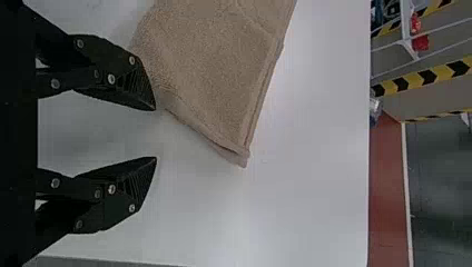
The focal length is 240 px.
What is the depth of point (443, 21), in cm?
195.7
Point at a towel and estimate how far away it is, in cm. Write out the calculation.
Position in the image: (207, 42)
Endpoints: (131, 41), (268, 83)
Size in pixels = √((268 - 131)² + (83 - 41)²) = 143 px
True size ≈ 17.5 cm
Distance = focal length · true size / size in pixels = 240 · 17.5 / 143 = 29.4 cm
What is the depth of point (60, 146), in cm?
19.1
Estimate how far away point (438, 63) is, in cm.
187.5
